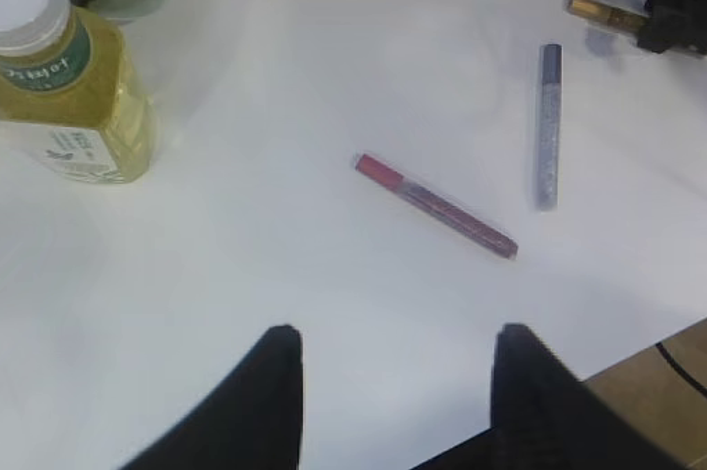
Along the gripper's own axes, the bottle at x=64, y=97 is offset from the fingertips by 15.0 cm to the left, 0.1 cm up and 20.3 cm forward.
